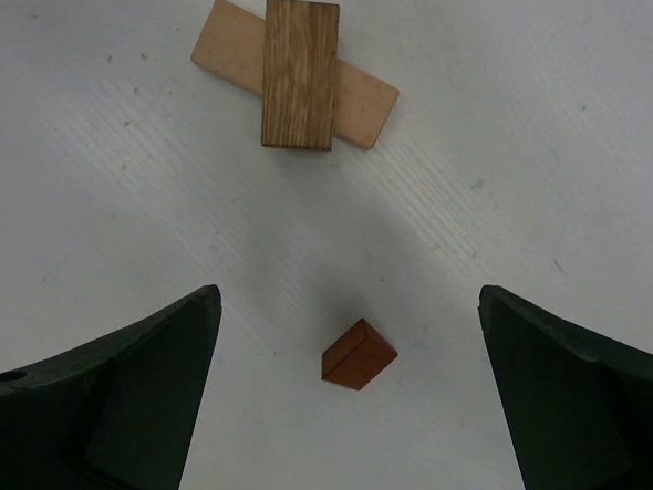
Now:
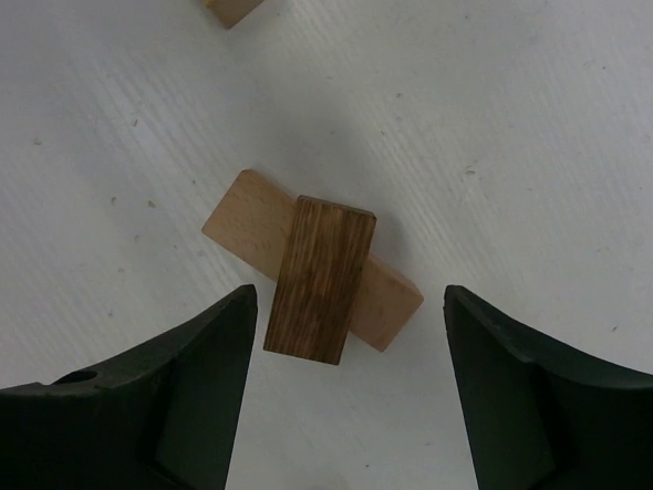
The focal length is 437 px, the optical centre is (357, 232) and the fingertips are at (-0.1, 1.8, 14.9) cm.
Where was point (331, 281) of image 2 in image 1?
[310, 68]
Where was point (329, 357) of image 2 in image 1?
[321, 141]
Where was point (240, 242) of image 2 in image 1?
[226, 63]
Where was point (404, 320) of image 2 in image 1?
[384, 114]
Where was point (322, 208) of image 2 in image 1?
[290, 2]
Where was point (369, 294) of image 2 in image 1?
[348, 94]
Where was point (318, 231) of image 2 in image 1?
[290, 24]
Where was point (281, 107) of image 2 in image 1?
out of view
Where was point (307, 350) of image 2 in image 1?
[300, 136]
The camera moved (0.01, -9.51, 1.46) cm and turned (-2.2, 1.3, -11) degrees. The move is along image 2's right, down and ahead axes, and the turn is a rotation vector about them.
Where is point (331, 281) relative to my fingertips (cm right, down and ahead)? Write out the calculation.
Same point in image 1: (310, 68)
Lens distortion: small
Corrected for the turn = (310, 68) rotated by (2.2, -1.3, 11) degrees = (334, 41)
Disparity in y = 41 − 281 = -240 px
Pixels from centre = 41 − 232 = -191 px
Depth = (focal length × move down − pixels from centre × move ahead) ÷ disparity = (437 × (-9.51) − (-191) × 1.46) ÷ (-240) = (-4155.87 − (-278.86)) ÷ (-240) = -3877.01 ÷ (-240) = 16.2 cm
Right of the camera = (x − centre x) × depth ÷ focal length = (331 − 357) × 16.2 ÷ 437 = -1.0 cm
Down from the camera = (y − centre y) × depth ÷ focal length = (281 − 232) × 16.2 ÷ 437 = 1.8 cm
Offset = (right, down, depth) − fingertips = (-1.0, 1.8, 16.2) − (-0.1, 1.8, 14.9) = (-0.9, 0.0, 1.3) cm
Would closing now pinch that exact spot? maybe
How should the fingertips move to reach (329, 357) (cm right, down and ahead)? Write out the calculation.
Same point in image 1: (321, 141)
Lens distortion: small
Corrected for the turn = (321, 141) rotated by (2.2, -1.3, 11) degrees = (331, 117)
Disparity in y = 117 − 357 = -240 px
Pixels from centre = 117 − 232 = -115 px
Depth = (focal length × move down − pixels from centre × move ahead) ÷ disparity = (437 × (-9.51) − (-115) × 1.46) ÷ (-240) = (-4155.87 − (-167.9)) ÷ (-240) = -3987.97 ÷ (-240) = 16.6 cm
Right of the camera = (x − centre x) × depth ÷ focal length = (329 − 357) × 16.6 ÷ 437 = -1.1 cm
Down from the camera = (y − centre y) × depth ÷ focal length = (357 − 232) × 16.6 ÷ 437 = 4.7 cm
Offset = (right, down, depth) − fingertips = (-1.1, 4.7, 16.6) − (-0.1, 1.8, 14.9) = (-1.0, 2.9, 1.7) cm
Would closing now pinch that exact spot? no
